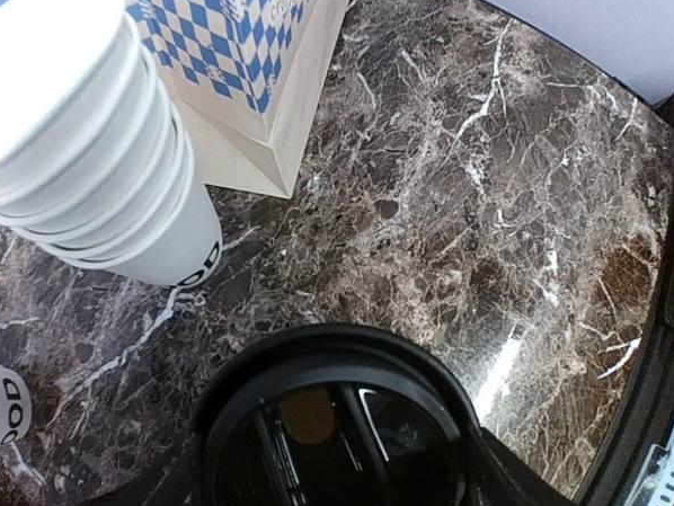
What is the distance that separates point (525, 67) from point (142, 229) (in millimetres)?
366

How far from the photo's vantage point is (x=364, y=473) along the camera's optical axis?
0.091m

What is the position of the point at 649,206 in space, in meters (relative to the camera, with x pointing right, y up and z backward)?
(0.297, 0.043, -0.282)

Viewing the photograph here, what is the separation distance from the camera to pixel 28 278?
251 millimetres

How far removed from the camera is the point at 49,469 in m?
0.208

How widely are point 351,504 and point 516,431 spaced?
0.192 m

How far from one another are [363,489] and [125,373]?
213mm

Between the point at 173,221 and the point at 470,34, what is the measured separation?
34.2 centimetres

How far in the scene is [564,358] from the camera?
244 mm

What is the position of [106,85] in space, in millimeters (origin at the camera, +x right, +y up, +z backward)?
(-63, 46, -86)

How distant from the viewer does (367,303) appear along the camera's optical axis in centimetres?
25.4

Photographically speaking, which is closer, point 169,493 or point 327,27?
point 169,493

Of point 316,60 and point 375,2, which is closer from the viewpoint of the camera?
point 316,60

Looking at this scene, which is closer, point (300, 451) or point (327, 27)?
point (300, 451)

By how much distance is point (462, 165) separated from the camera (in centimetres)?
28.6

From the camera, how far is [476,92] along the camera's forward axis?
12.16 inches

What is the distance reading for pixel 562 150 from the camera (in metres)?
0.295

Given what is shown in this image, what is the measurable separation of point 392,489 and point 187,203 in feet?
0.450

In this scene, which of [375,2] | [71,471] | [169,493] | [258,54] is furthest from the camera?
[375,2]

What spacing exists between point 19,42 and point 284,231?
20.6 cm

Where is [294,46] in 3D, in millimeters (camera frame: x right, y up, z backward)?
(-24, 119, -201)

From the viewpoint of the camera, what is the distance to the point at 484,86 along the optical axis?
31.2 cm

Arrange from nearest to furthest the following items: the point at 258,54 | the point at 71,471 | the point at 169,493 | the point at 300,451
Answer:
the point at 169,493 → the point at 300,451 → the point at 258,54 → the point at 71,471
